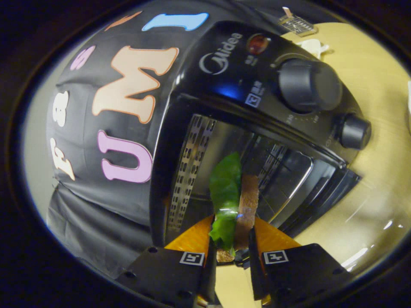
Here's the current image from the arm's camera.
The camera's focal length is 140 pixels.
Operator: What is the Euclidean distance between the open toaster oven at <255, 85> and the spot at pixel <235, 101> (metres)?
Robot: About 0.015 m.
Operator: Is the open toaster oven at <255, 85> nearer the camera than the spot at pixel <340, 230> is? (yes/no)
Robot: Yes.
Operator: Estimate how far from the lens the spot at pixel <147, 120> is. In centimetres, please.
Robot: About 52.9 cm.
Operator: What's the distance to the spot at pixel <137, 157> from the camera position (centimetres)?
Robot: About 60.3 cm.
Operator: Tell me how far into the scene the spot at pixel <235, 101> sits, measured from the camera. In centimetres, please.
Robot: About 6.5 cm.
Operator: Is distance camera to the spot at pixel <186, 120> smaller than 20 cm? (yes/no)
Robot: Yes.
